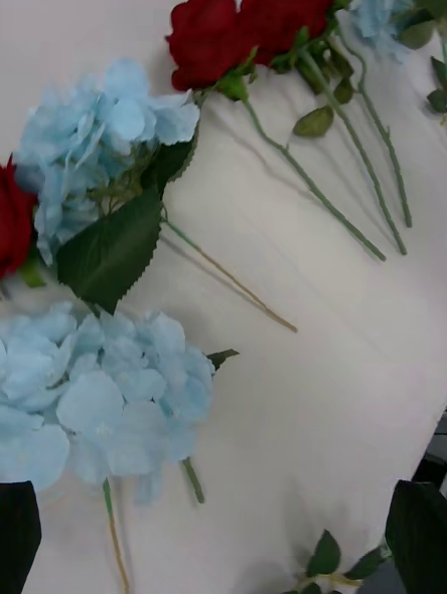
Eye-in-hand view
What's the range from the camera to the spot at (168, 6)? Report lengths in cm. Roughly is fine.
=> 38
how about the spot at (139, 168), is it farther than 64 cm from the camera
(Y/N)
=> N
Between the spot at (118, 111) and the spot at (229, 271), what's closest to the camera?
=> spot at (118, 111)
How far from the spot at (239, 374) is the spot at (139, 168)? Report lengths in cm. Roughly is fine.
=> 20
how far the spot at (146, 374) from the spot at (229, 271)
Report lengths in cm. Roughly is fine.
=> 16
Could you estimate how far the spot at (146, 374) is from the camera? Report lengths in cm. Roughly is fine.
=> 23
Tell me the distance from the viewpoint to the spot at (239, 374). Report lengths in cm. Roughly is fine.
=> 36
Work out how far the spot at (155, 11) is from the camera's viewpoint. Report lengths in cm. Roughly is fine.
=> 37
